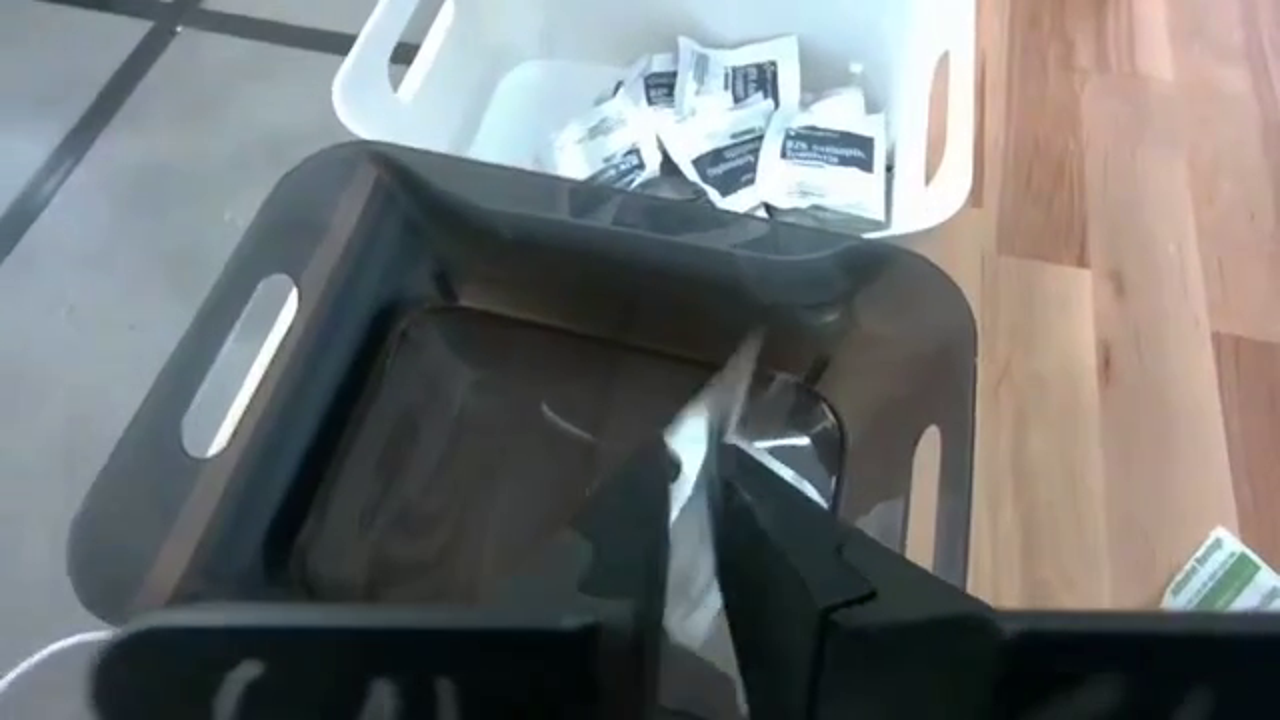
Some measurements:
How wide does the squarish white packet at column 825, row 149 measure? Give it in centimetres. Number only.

5.0

